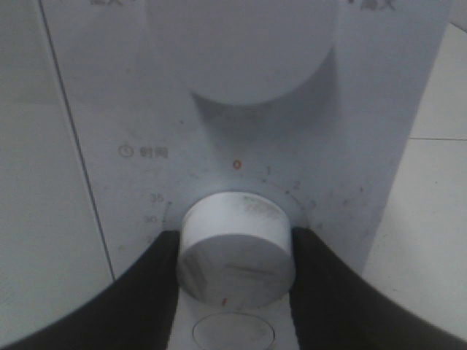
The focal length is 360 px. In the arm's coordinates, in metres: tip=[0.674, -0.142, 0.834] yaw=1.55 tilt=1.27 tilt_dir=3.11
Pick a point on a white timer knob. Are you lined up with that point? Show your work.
White timer knob: pixel (238, 248)
Where the gripper would land, going straight down: (234, 255)
Offset right in the picture ~ 0.000 m
Offset up in the picture ~ -0.010 m
Picture right, in the arm's axes = (cos(yaw), sin(yaw)) = (cos(1.55), sin(1.55)) = (0.021, 1.000)
Picture up, in the arm's axes = (-sin(yaw), cos(yaw)) = (-1.000, 0.021)
Move = offset right * picture right + offset up * picture up = 0.000 * (0.021, 1.000) + (-0.010) * (-1.000, 0.021) = (0.010, 0.000) m
New position = tip + move = (0.674, -0.142) + (0.010, 0.000) = (0.684, -0.142) m
Distance to move = sqrt(0.010**2 + 0.000**2) = 0.010 m
Lined up (within 0.02 m)? 0.010 < 0.02, so yes
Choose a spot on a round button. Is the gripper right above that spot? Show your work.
Round button: pixel (233, 332)
Where the gripper would land, going straight down: (234, 255)
Offset right in the picture ~ 0.003 m
Offset up in the picture ~ 0.002 m
Picture right, in the arm's axes = (cos(yaw), sin(yaw)) = (cos(1.55), sin(1.55)) = (0.021, 1.000)
Picture up, in the arm's axes = (-sin(yaw), cos(yaw)) = (-1.000, 0.021)
Move = offset right * picture right + offset up * picture up = 0.003 * (0.021, 1.000) + 0.002 * (-1.000, 0.021) = (-0.002, 0.003) m
New position = tip + move = (0.674, -0.142) + (-0.002, 0.003) = (0.672, -0.139) m
Distance to move = sqrt((-0.002)**2 + 0.003**2) = 0.004 m
Lined up (within 0.02 m)? 0.004 < 0.02, so yes
